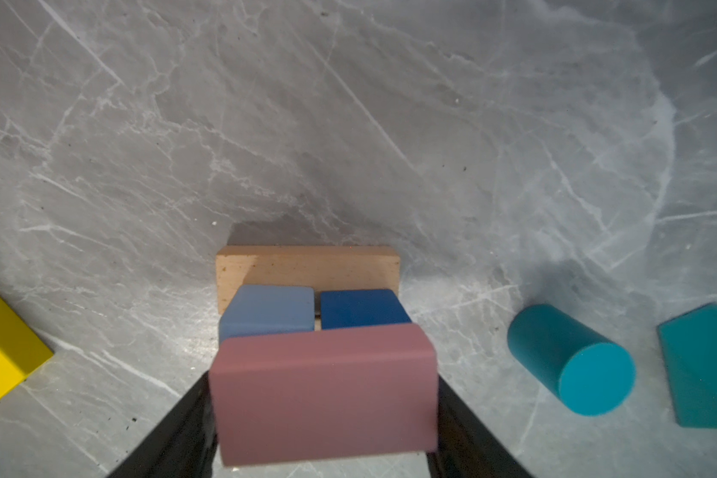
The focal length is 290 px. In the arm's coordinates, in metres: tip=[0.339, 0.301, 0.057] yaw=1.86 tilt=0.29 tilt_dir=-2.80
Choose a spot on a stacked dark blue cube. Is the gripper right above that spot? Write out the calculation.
Stacked dark blue cube: at (362, 306)
Spot straight below the gripper: (317, 385)
Gap right in the image ≈ 0.017 m
Gap up in the image ≈ 0.018 m
Image right, in the arm's axes = (cos(yaw), sin(yaw)) = (cos(1.86), sin(1.86)) = (-0.285, 0.958)
Image up, in the arm's axes = (-sin(yaw), cos(yaw)) = (-0.958, -0.285)
Move = gap right × image right + gap up × image up = 0.017 × (-0.285, 0.958) + 0.018 × (-0.958, -0.285) = (-0.022, 0.011) m
Goal = tip + move = (0.339, 0.301) + (-0.022, 0.011) = (0.317, 0.312) m
Length of the move = √((-0.022)² + 0.011²) = 0.025 m
Lined up (within 0.02 m)? 0.025 ≥ 0.02, so no
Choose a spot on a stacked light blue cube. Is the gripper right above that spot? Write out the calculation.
Stacked light blue cube: at (268, 310)
Spot straight below the gripper: (317, 385)
Gap right in the image ≈ -0.017 m
Gap up in the image ≈ 0.022 m
Image right, in the arm's axes = (cos(yaw), sin(yaw)) = (cos(1.86), sin(1.86)) = (-0.285, 0.958)
Image up, in the arm's axes = (-sin(yaw), cos(yaw)) = (-0.958, -0.285)
Move = gap right × image right + gap up × image up = -0.017 × (-0.285, 0.958) + 0.022 × (-0.958, -0.285) = (-0.016, -0.023) m
Goal = tip + move = (0.339, 0.301) + (-0.016, -0.023) = (0.323, 0.278) m
Length of the move = √((-0.016)² + (-0.023)²) = 0.028 m
Lined up (within 0.02 m)? 0.028 ≥ 0.02, so no
